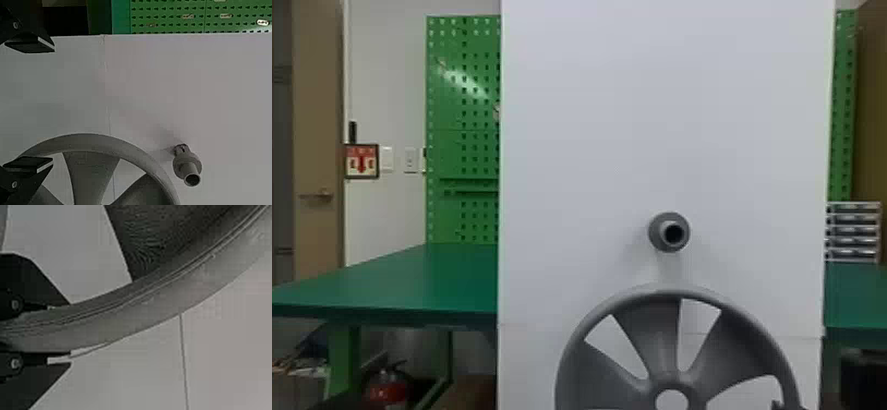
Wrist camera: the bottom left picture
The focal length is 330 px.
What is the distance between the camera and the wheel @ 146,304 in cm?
~11.0 centimeters.
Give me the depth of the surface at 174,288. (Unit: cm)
~10.7 centimeters.
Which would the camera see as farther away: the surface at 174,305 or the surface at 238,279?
The surface at 238,279.
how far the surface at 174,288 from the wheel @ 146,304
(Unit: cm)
~1.0 centimeters.
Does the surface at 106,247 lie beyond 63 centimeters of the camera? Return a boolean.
False
